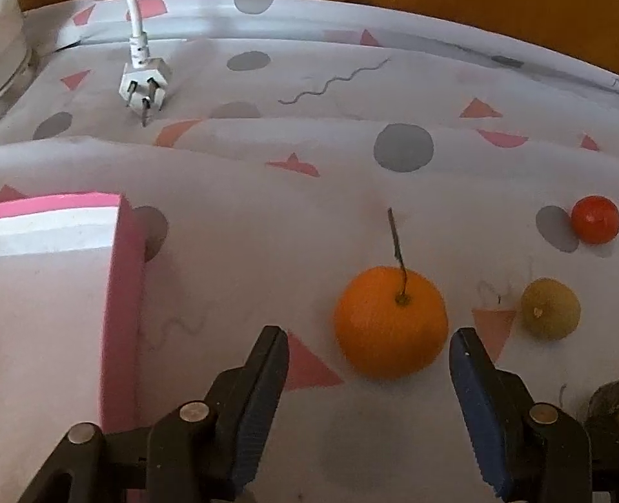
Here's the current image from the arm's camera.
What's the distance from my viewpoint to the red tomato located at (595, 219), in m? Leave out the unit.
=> 0.174
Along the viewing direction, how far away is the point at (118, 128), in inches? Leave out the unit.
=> 8.3
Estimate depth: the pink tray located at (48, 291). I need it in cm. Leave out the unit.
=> 14.7
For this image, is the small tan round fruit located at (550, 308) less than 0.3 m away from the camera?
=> Yes.
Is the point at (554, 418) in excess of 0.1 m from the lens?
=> No.
